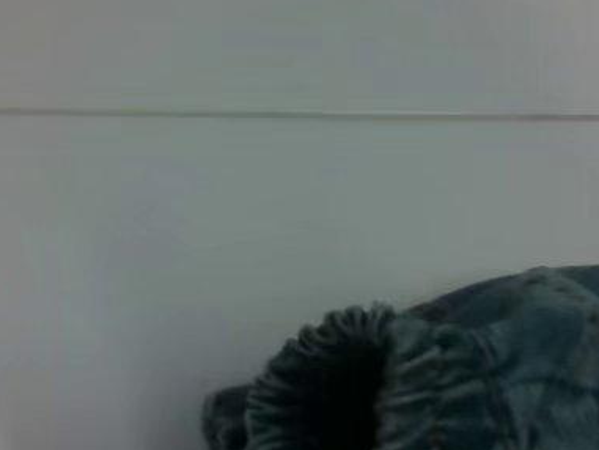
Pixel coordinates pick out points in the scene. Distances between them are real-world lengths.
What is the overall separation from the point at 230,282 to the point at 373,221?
71mm

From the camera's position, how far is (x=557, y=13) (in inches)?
21.86

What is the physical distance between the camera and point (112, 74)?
15.05 inches

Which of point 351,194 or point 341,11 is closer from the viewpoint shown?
point 351,194

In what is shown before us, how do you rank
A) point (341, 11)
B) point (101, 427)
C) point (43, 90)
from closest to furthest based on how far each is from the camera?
point (101, 427) → point (43, 90) → point (341, 11)

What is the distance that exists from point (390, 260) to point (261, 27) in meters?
0.149

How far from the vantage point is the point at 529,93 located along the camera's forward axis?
0.476 metres

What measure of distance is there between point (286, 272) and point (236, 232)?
0.024 metres

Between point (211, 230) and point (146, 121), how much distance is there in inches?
2.39

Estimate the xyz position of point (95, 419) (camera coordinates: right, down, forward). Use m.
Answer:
(-0.059, 0.056, 0.271)

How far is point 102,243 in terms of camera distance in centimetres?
31.3

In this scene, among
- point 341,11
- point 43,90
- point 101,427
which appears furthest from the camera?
point 341,11

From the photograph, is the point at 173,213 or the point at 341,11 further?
the point at 341,11

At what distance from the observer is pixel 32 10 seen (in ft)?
1.316

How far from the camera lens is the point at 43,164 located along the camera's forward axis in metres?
0.331

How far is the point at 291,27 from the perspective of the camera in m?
0.453

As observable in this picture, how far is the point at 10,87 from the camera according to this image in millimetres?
357

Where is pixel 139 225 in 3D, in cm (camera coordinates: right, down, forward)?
(-5.5, 0.0, 32.4)

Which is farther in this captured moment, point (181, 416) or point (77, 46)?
point (77, 46)

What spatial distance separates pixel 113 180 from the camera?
1.102 feet

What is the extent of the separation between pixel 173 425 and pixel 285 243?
0.087 m

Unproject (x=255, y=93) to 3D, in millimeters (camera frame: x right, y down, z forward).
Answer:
(-18, -55, 403)

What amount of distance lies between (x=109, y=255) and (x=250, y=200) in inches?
2.48
